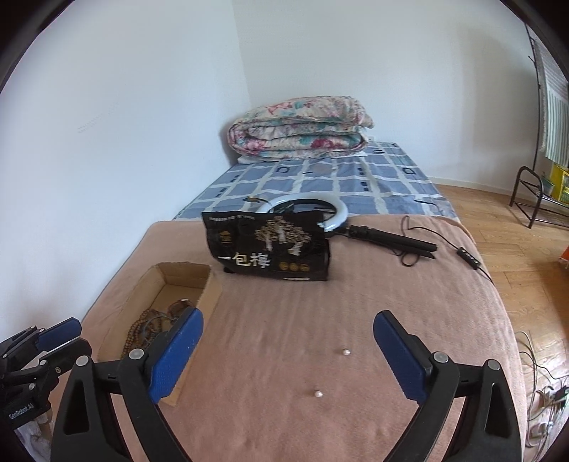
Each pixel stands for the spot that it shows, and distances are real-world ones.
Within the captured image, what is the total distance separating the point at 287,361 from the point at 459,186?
73.68 inches

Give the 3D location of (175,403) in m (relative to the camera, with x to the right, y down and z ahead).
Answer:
(-0.168, 0.238, 0.237)

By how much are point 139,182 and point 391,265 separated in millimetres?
775

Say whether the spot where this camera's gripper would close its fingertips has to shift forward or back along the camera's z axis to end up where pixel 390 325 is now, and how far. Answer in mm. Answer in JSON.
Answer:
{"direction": "back", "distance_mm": 39}

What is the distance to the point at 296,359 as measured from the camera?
291 mm

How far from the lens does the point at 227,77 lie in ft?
3.253

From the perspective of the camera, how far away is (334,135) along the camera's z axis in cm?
97.7

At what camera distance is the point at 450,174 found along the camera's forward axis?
1303mm

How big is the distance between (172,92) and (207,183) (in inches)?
19.09

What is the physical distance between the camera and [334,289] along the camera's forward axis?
15.22 inches

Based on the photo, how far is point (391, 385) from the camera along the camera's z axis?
0.230 metres

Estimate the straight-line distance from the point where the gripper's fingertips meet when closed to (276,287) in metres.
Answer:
0.286

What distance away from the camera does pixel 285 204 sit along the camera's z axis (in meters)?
0.660

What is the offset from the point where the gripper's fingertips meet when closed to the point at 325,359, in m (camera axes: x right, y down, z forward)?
(0.057, 0.127, 0.155)

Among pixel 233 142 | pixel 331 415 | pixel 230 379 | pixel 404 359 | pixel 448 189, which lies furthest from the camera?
pixel 448 189

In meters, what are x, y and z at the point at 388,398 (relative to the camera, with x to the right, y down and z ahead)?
(0.136, 0.202, 0.217)

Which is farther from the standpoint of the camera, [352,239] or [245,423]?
[352,239]

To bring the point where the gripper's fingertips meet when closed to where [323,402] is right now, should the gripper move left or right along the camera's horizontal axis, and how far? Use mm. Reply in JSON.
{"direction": "right", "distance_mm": 48}

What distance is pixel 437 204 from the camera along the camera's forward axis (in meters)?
0.580

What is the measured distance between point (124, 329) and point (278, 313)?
0.309 metres

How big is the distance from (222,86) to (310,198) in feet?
3.072

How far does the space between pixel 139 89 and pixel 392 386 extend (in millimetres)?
1017

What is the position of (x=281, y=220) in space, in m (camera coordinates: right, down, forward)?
(-0.007, -0.042, 0.353)

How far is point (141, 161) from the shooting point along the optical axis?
586 millimetres

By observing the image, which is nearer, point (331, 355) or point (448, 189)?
point (331, 355)

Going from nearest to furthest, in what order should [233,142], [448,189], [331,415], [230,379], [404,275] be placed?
[331,415], [230,379], [404,275], [233,142], [448,189]

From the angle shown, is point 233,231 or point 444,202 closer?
point 233,231
